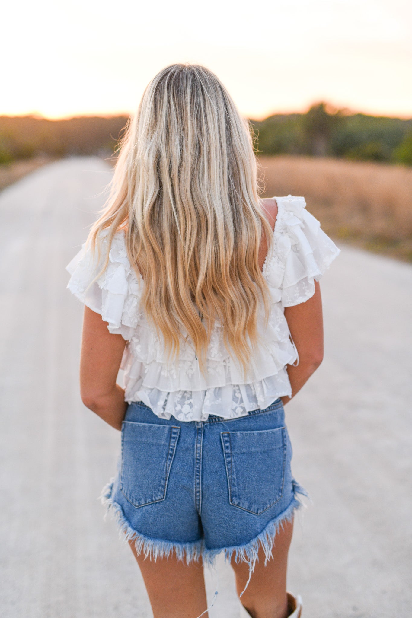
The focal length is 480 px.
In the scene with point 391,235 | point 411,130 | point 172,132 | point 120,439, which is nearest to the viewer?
point 172,132

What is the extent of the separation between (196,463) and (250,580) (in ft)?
1.34

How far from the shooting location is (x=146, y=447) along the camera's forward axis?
1222 mm

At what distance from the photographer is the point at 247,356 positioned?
1245 mm

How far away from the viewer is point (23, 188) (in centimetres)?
2184

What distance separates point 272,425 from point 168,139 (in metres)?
0.76

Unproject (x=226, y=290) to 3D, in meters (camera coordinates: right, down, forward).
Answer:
(0.05, -0.05, 1.18)

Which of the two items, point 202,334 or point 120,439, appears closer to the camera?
point 202,334

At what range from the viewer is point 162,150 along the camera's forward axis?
3.74 feet

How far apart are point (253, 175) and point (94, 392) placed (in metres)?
0.71

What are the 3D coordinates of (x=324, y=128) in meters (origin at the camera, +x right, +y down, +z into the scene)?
(9.60, -14.61, 39.06)

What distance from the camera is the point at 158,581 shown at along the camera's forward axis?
1239mm

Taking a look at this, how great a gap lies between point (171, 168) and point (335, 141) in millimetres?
44442

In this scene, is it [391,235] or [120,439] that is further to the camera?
[391,235]

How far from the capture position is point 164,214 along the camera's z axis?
1134 millimetres

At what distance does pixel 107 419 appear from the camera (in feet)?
4.71

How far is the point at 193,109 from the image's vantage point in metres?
1.15

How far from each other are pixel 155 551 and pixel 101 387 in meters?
0.43

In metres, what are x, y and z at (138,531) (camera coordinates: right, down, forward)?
(-0.17, 0.56, 1.22)

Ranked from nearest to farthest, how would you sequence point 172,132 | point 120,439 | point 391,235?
point 172,132 → point 120,439 → point 391,235

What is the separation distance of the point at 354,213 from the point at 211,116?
10.4m

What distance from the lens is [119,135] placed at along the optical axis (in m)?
1.80

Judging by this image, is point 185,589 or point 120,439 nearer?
point 185,589
